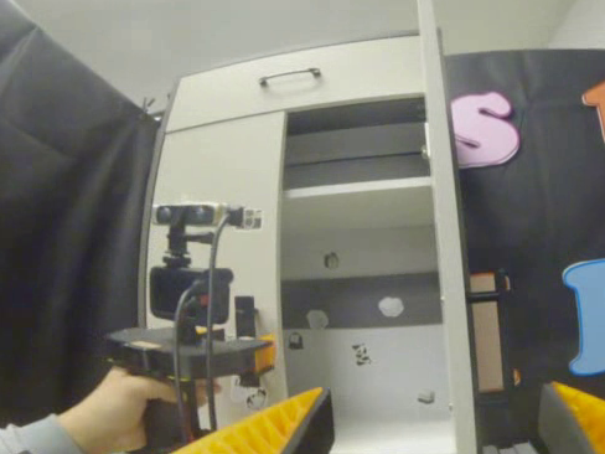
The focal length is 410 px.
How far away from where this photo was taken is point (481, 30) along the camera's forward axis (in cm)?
216.4

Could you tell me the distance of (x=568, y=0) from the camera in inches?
66.91

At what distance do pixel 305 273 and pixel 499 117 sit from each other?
658 millimetres

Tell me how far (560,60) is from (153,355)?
1.23 metres

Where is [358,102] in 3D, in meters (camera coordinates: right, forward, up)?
(0.085, 0.636, 0.236)

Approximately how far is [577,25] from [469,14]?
68.8 centimetres

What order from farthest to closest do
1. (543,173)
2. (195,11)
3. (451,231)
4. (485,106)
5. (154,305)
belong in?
(195,11), (485,106), (543,173), (154,305), (451,231)

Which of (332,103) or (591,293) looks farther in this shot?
(591,293)

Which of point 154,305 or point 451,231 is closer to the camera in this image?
point 451,231

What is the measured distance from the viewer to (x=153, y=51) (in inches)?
97.01

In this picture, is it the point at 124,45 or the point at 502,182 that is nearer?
the point at 502,182

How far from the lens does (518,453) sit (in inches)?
20.55

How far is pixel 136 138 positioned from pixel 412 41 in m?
1.05

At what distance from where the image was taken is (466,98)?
942 millimetres

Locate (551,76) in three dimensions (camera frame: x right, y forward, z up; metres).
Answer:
(0.657, 0.881, 0.493)

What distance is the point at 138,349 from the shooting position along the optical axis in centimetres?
35.5

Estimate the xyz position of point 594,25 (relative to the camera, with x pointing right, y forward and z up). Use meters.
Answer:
(1.454, 1.467, 1.285)

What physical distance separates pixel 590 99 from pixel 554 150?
22.4cm

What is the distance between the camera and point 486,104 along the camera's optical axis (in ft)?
3.01

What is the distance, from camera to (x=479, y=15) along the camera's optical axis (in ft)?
6.64

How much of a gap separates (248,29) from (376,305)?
2.24 m

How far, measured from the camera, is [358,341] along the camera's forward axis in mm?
840

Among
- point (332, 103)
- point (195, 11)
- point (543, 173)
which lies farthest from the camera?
point (195, 11)
